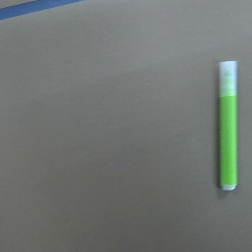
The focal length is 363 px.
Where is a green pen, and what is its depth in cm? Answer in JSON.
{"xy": [229, 126], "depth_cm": 38.1}
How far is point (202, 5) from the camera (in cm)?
37.7
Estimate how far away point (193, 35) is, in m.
0.376
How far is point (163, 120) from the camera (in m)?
0.372
